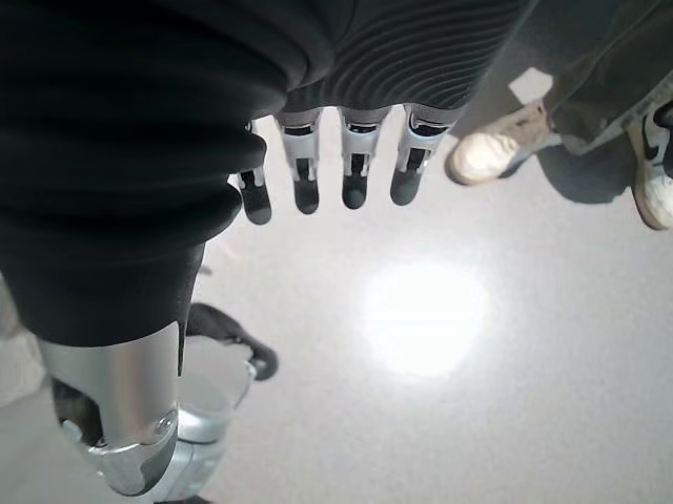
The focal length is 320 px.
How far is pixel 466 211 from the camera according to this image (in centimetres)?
60.4

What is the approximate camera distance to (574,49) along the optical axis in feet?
2.186

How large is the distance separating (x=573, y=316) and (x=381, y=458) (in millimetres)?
424

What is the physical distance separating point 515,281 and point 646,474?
0.394 m

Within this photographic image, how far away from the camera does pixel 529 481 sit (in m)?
0.540

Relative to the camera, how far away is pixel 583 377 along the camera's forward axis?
56.8 cm

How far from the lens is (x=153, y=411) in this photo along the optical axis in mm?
62

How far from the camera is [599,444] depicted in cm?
55.2

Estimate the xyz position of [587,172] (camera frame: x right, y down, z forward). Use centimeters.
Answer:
(49.8, -16.4, 62.7)

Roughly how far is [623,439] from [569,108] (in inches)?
22.16

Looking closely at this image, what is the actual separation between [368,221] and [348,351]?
23.6 cm

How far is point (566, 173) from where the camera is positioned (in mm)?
625

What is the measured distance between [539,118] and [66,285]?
2.166 ft

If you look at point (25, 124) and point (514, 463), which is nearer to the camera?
point (25, 124)

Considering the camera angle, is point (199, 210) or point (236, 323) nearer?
point (199, 210)

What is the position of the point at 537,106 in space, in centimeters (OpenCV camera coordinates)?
(34.5, -25.2, 53.9)

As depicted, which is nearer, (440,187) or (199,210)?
(199,210)

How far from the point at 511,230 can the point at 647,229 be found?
0.271 m

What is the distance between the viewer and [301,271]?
57.7 centimetres

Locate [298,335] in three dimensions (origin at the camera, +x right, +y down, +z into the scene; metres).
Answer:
(-0.059, 0.138, 0.561)

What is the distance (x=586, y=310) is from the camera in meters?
0.586
